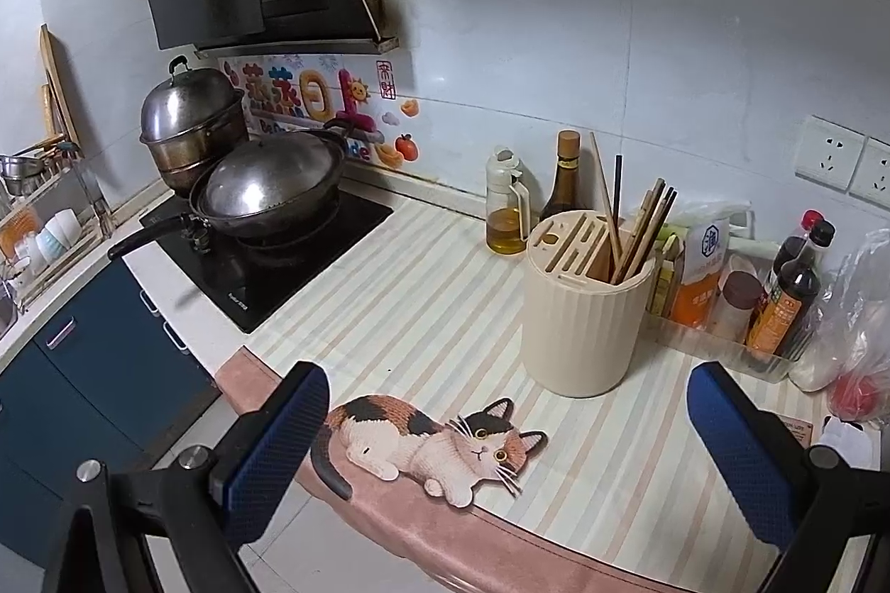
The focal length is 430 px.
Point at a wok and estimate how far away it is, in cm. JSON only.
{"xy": [272, 183], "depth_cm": 70.0}
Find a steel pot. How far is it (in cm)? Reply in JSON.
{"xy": [192, 122], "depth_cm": 80.1}
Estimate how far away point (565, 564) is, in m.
0.370
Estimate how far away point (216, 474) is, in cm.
6.1
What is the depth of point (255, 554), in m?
0.886
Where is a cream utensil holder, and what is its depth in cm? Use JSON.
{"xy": [579, 320], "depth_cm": 44.8}
